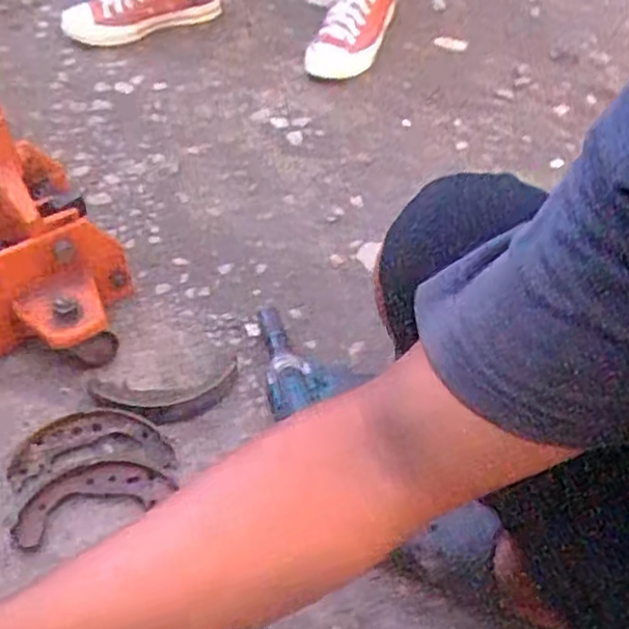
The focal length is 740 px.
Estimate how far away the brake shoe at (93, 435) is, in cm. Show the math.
Opposite edges: (6, 472), (173, 449)
Actual span parallel to the image plane: about 18.4 cm
Span in the image = sqrt((173 - 6)^2 + (472 - 449)^2) = 169 px
Depth = focal length * actual span / span in the image = 740 * 18.4 / 169 = 80.6 cm
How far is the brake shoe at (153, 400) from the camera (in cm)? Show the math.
Opposite edges: (91, 397), (237, 376)
Actual span parallel to the image plane: about 16.8 cm
Span in the image = sqrt((237 - 91)^2 + (397 - 376)^2) = 148 px
Depth = focal length * actual span / span in the image = 740 * 16.8 / 148 = 84.0 cm
